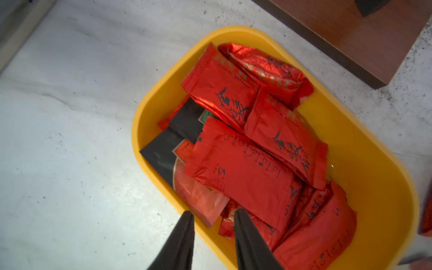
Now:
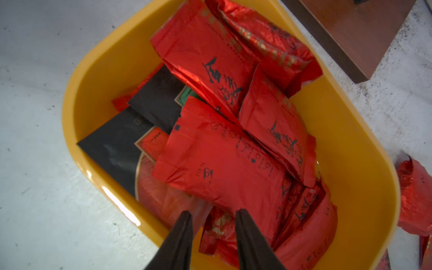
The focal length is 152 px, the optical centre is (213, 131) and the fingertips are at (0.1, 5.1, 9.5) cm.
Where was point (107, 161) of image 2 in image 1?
[156, 163]
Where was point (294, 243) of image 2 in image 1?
[303, 237]
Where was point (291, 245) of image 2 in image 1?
[299, 239]
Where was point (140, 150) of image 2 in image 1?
[175, 155]
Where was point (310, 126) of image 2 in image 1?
[319, 133]
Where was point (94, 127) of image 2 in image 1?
[148, 141]
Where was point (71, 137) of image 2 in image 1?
[136, 147]
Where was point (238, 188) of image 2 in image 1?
[247, 184]
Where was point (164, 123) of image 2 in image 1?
[191, 137]
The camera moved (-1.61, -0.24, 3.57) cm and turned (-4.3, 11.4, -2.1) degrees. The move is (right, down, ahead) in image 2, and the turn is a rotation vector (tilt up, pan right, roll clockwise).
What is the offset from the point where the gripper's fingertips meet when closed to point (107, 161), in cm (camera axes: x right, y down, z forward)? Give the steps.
In image 1: (156, 163)
Lens distortion: small
With the camera's turn undone = (156, 163) rotated by (4.3, -11.4, 2.1) degrees = (118, 151)
Parallax in x = 118 - 107 = 11 px
Pixels from centre = 118 - 213 = -95 px
Depth = (focal length * move right - pixels from centre * move ahead) / parallax = (152 * (-1.61) - (-95) * 3.57) / 11 = (-244.72 - (-339.15)) / 11 = 94.43 / 11 = 8.6 cm
Right of the camera = (x - centre x) * depth / focal length = (107 - 213) * 8.6 / 152 = -6.0 cm
Down from the camera = (y - centre y) * depth / focal length = (161 - 131) * 8.6 / 152 = 1.7 cm
From the fingertips = (right, down, depth) - fingertips = (-6.0, 1.7, 8.6) - (0.1, 5.1, 9.5) = (-6.1, -3.4, -0.9) cm
Between the fingers? no
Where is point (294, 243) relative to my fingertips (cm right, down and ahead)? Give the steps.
In image 1: (303, 237)
Lens distortion: small
With the camera's turn undone = (303, 237) rotated by (4.3, -11.4, 2.1) degrees = (260, 215)
Parallax in x = 260 - 294 = -34 px
Pixels from centre = 260 - 213 = 47 px
Depth = (focal length * move right - pixels from centre * move ahead) / parallax = (152 * (-1.61) - 47 * 3.57) / (-34) = (-244.72 - 167.79) / (-34) = -412.51 / (-34) = 12.1 cm
Right of the camera ≈ 6.5 cm
Down from the camera ≈ 8.3 cm
From the fingertips = (right, down, depth) - fingertips = (6.5, 8.3, 12.1) - (0.1, 5.1, 9.5) = (6.4, 3.2, 2.6) cm
Between the fingers? no
